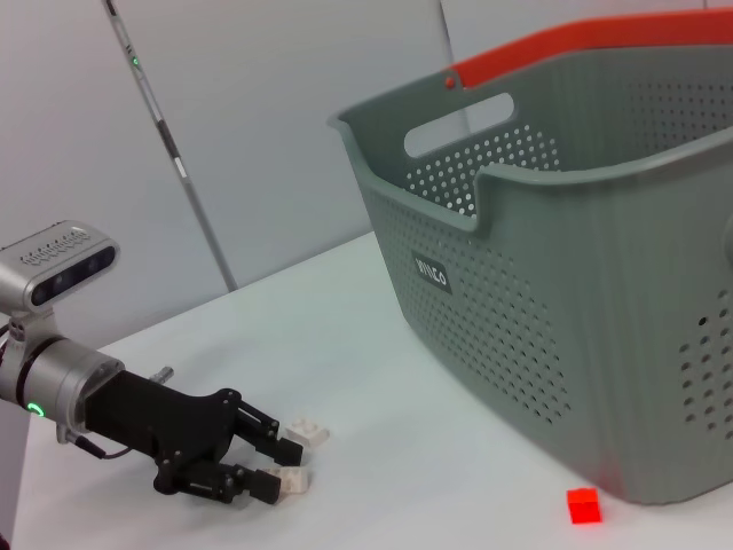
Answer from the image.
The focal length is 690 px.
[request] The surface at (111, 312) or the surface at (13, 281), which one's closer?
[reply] surface at (13, 281)
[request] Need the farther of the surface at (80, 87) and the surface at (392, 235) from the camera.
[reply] surface at (80, 87)
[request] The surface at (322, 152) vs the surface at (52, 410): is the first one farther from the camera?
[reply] Yes.
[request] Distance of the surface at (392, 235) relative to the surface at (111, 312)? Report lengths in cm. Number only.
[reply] 44.9
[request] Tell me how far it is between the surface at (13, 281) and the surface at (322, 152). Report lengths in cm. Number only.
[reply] 46.5
